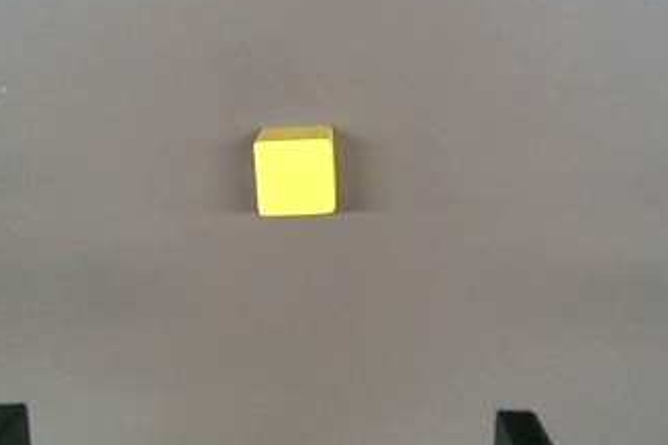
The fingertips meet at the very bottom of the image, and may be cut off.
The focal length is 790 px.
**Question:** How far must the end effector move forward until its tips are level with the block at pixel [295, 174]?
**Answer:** About 34.4 centimeters along the axis.

